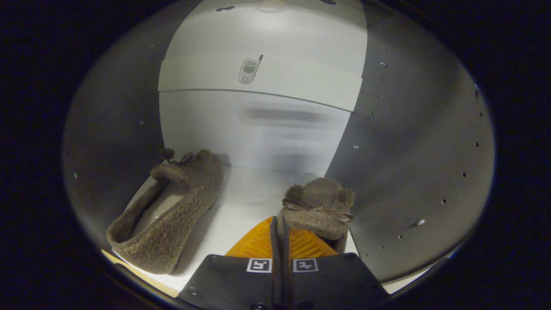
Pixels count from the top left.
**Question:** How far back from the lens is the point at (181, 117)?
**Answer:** The camera is 20.9 cm from the point at (181, 117).

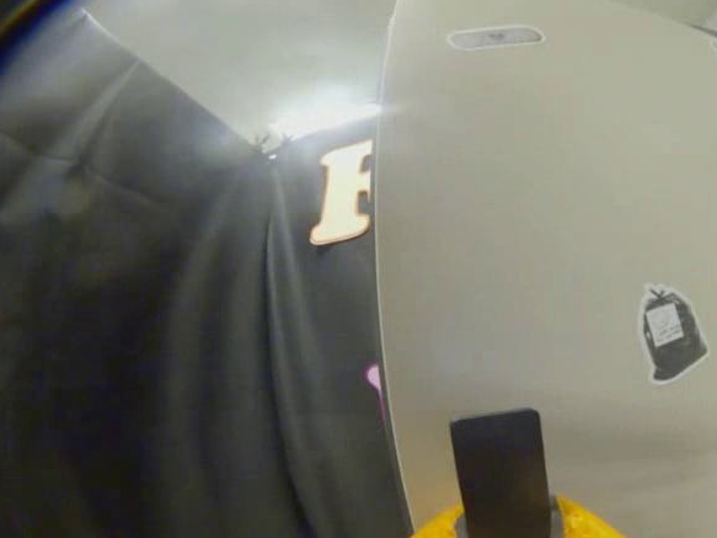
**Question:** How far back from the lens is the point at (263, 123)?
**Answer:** The camera is 114.9 cm from the point at (263, 123).

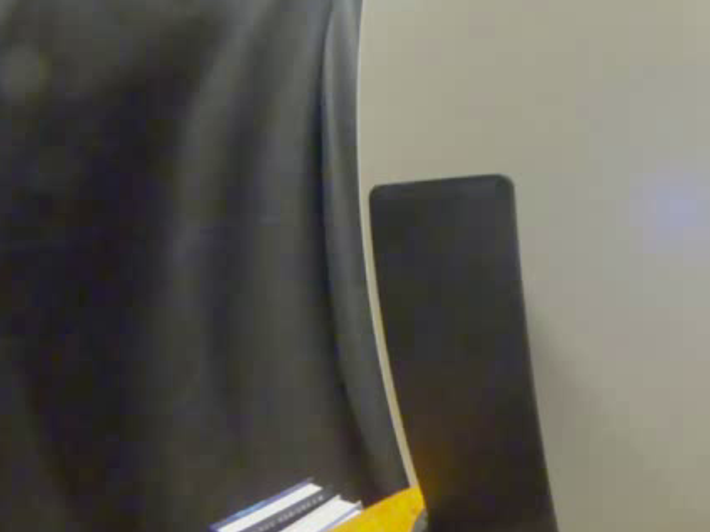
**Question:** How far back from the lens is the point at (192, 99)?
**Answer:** The camera is 78.2 cm from the point at (192, 99).

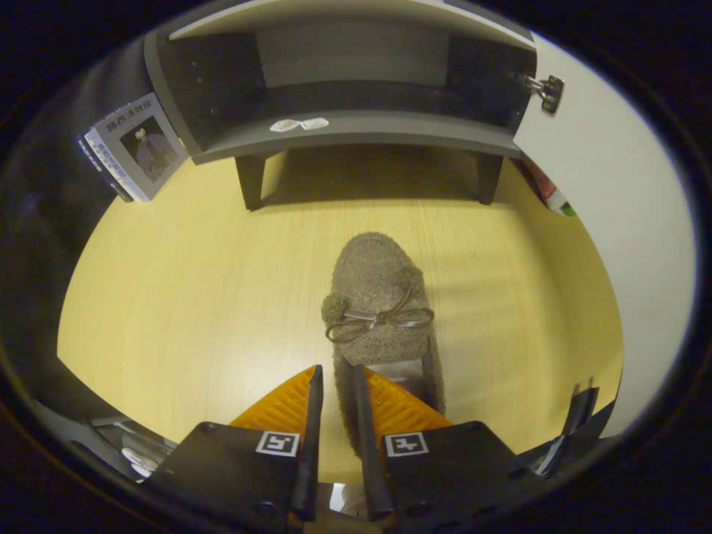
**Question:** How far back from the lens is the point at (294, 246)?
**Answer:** The camera is 26.1 cm from the point at (294, 246).

